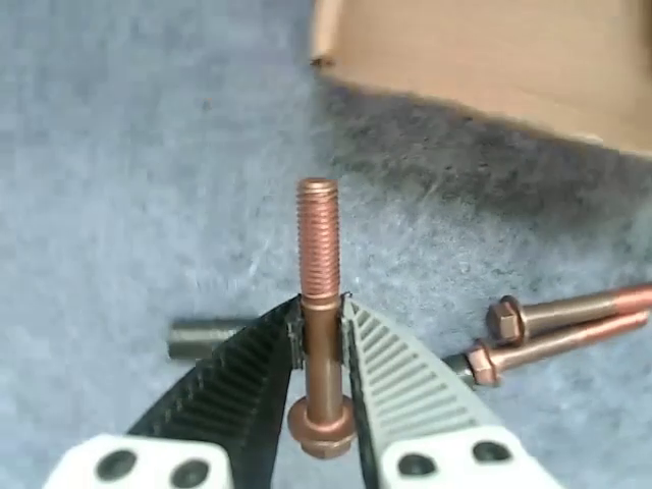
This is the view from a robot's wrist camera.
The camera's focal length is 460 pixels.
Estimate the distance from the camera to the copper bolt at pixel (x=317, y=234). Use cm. The camera is 11.9 centimetres from the copper bolt at pixel (x=317, y=234).
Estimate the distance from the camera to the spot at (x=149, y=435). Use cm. The camera is 8.1 centimetres from the spot at (x=149, y=435).
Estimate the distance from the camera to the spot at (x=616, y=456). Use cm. The camera is 21.8 centimetres from the spot at (x=616, y=456).
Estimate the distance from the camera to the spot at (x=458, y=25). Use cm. The camera is 16.6 centimetres from the spot at (x=458, y=25).
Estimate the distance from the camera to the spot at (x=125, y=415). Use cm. The camera is 20.1 centimetres from the spot at (x=125, y=415).
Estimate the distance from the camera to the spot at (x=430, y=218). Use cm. The camera is 18.5 centimetres from the spot at (x=430, y=218).
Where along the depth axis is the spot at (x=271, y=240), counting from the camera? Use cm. Close to 18.5 centimetres.
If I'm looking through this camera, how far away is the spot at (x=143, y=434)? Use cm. It's roughly 8.2 centimetres from the lens.
